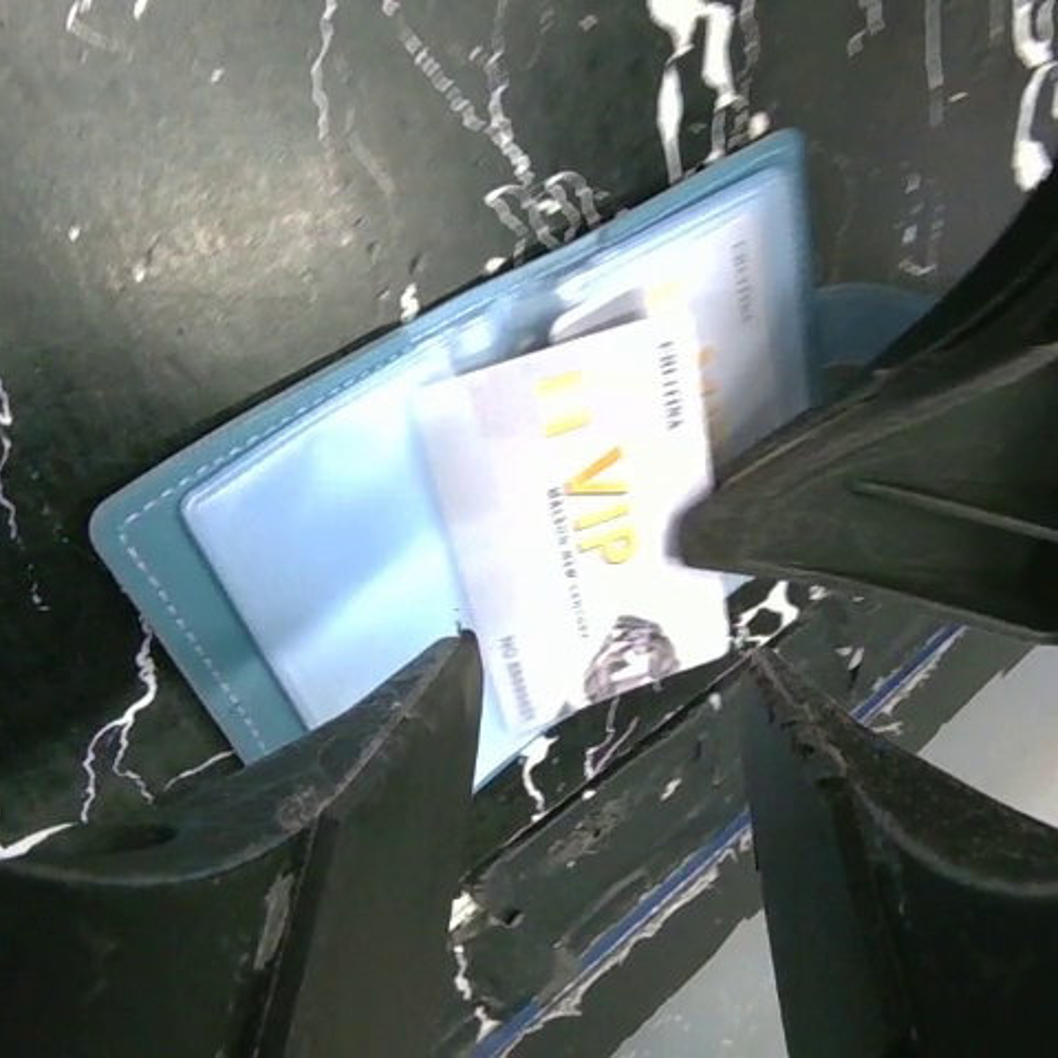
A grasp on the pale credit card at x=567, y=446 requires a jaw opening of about 5.2 cm.
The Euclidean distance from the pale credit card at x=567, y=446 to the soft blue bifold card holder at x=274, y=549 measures 5.5 cm.
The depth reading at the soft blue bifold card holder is 15.6 cm.
